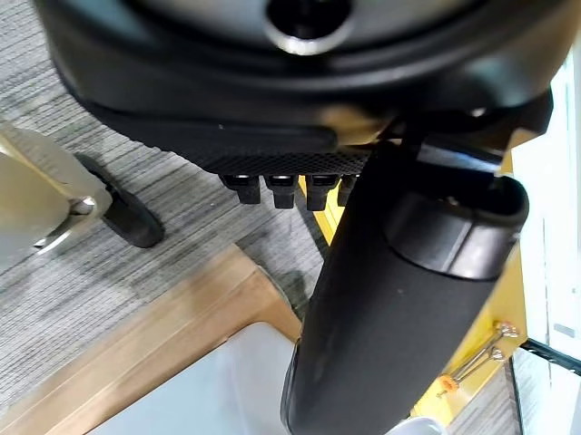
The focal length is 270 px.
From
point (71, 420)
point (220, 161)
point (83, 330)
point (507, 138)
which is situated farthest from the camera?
point (83, 330)

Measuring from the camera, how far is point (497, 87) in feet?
0.168

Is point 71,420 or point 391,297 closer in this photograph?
point 391,297

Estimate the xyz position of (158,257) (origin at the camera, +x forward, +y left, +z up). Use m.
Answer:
(0.545, 0.290, -0.060)

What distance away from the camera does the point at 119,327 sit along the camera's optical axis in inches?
21.59

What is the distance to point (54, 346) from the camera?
0.522 meters

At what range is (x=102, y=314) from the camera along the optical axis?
0.537m

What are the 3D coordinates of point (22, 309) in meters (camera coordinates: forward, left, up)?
(0.489, 0.513, -0.149)

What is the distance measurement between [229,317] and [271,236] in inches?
8.37

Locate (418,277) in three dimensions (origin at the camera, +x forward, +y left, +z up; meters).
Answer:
(0.069, -0.029, -0.013)

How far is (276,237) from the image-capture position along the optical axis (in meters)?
0.616

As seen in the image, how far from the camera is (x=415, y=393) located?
0.090 m

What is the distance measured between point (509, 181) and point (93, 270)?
64.1 centimetres

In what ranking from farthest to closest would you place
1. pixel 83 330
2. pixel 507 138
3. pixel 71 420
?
pixel 83 330, pixel 71 420, pixel 507 138

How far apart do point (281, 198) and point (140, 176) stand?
0.444 m

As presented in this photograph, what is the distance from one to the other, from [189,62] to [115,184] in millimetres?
550

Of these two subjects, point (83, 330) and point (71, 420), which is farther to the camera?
point (83, 330)

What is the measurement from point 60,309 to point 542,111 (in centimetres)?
70.7

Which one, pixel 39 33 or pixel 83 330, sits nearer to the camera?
pixel 39 33

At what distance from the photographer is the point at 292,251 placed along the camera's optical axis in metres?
0.638

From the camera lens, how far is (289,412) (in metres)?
0.113

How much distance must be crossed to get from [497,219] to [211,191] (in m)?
0.544

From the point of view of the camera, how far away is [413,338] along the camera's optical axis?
0.078 m
